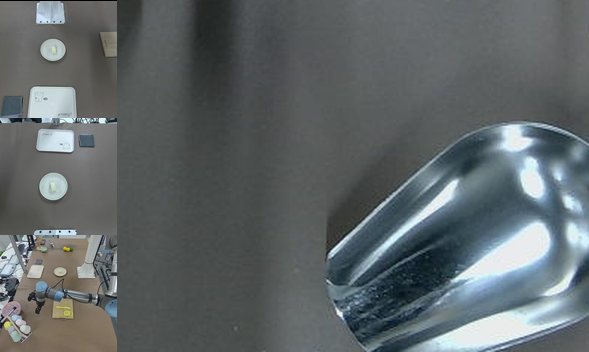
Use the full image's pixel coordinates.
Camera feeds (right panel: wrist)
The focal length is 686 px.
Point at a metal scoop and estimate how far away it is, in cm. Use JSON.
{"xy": [485, 246], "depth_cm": 33.5}
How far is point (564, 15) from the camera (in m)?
0.36
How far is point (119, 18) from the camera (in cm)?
37.9
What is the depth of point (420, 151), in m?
0.36
